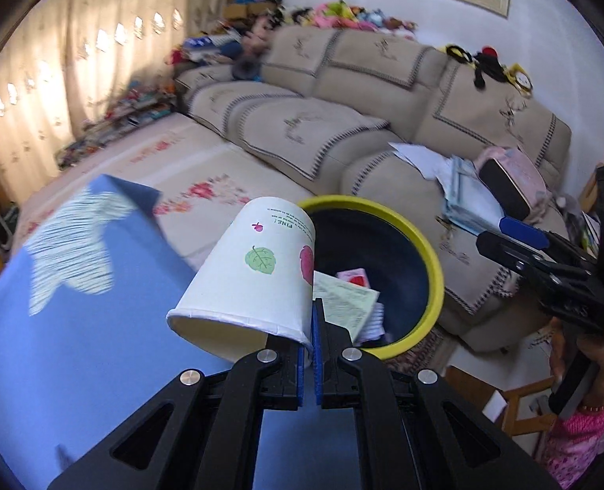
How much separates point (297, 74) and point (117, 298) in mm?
1765

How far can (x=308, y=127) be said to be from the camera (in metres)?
0.953

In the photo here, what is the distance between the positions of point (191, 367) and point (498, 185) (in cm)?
93.6

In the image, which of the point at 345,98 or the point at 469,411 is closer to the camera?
the point at 469,411

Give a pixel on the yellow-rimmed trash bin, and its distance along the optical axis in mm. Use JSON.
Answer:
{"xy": [425, 242], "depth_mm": 309}

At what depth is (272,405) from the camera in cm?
6.3

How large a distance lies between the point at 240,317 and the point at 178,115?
91.63 inches

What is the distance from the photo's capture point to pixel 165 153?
1.327 meters

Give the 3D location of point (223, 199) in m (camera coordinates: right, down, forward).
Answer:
(-0.355, -0.209, 1.049)

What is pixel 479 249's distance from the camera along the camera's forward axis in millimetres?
141

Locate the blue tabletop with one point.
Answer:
[70, 345]

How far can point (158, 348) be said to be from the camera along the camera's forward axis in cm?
15.9

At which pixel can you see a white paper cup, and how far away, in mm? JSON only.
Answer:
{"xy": [259, 278], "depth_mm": 101}

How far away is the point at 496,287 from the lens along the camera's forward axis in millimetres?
575

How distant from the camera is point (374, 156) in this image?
0.862m

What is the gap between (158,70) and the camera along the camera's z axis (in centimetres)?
165.0

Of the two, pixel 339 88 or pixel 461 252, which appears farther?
pixel 339 88

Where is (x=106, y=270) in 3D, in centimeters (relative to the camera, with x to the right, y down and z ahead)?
(-20.6, 2.5, 19.4)

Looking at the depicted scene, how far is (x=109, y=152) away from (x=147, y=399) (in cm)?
209.0

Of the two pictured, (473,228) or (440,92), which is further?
(440,92)
